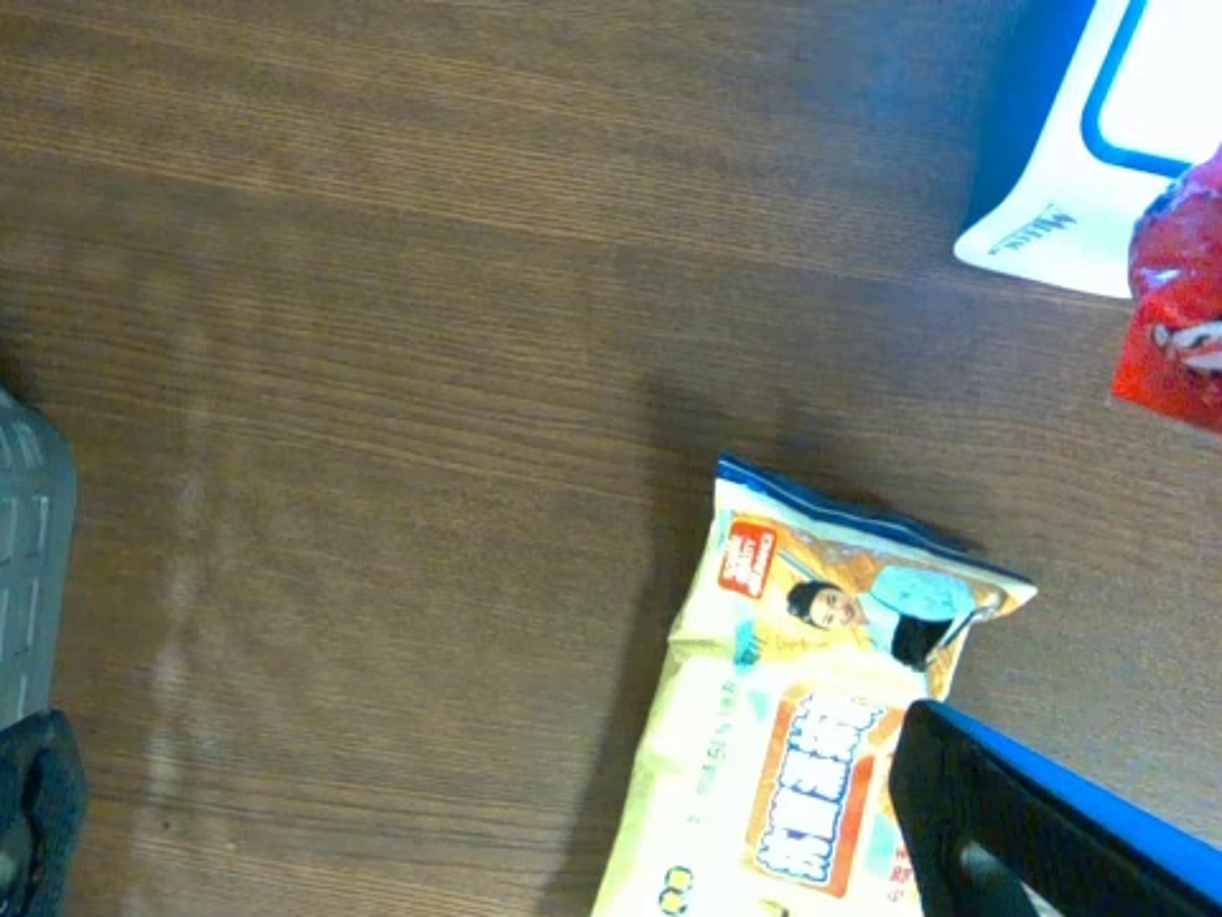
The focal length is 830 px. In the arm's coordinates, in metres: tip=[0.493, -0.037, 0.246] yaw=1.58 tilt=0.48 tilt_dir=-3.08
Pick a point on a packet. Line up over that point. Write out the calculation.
Packet: pixel (833, 607)
Where the gripper would land: (510, 555)
Gap right in the image ~ 0.121 m
Gap up in the image ~ -0.015 m
Image right, in the arm's axes = (cos(yaw), sin(yaw)) = (cos(1.58), sin(1.58)) = (-0.009, 1.000)
Image up, in the arm's axes = (-sin(yaw), cos(yaw)) = (-1.000, -0.009)
Move = gap right * image right + gap up * image up = 0.121 * (-0.009, 1.000) + (-0.015) * (-1.000, -0.009) = (0.014, 0.121) m
Target = tip + move = (0.493, -0.037) + (0.014, 0.121) = (0.507, 0.084) m
Distance to move = sqrt(0.014**2 + 0.121**2) = 0.122 m
Already lined up (within 0.02 m)? 0.122 >= 0.02, so no
